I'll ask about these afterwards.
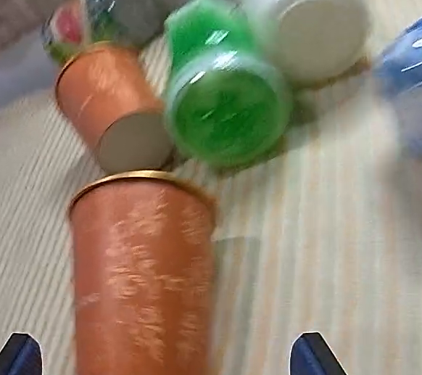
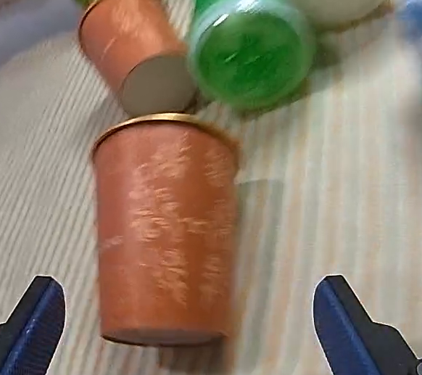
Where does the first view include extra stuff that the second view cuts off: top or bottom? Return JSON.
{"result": "top"}

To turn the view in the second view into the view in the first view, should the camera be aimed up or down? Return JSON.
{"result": "up"}

